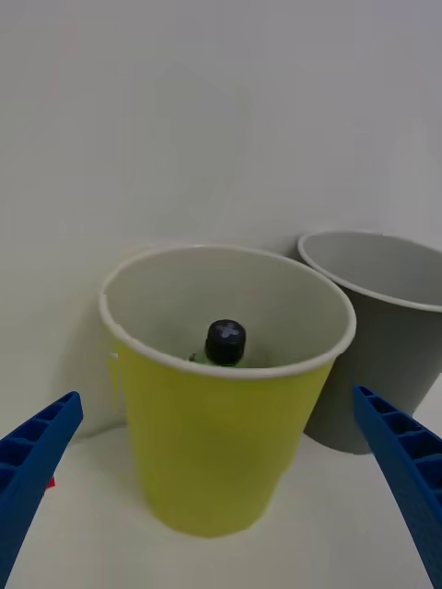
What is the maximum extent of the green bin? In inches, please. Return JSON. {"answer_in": 10.0}
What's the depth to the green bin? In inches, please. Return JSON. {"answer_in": 10.6}
